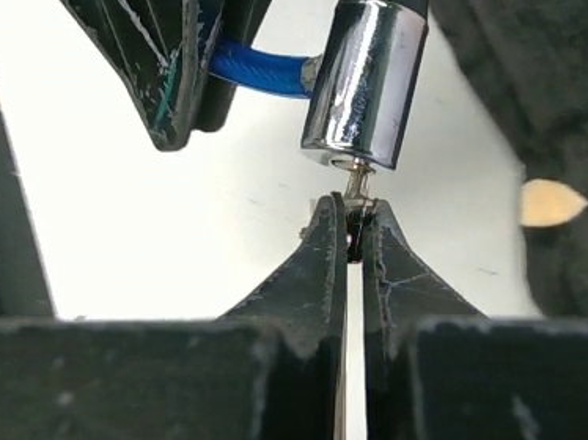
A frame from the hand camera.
how long is the thing, the chrome cylinder
I need it in inches. Maybe 1.6 inches.
open gripper how much for the chrome cylinder, in inches? I'd say 0.9 inches.
How far into the scene is the chrome cylinder, counting from the camera, in inches? Somewhere near 5.8 inches.
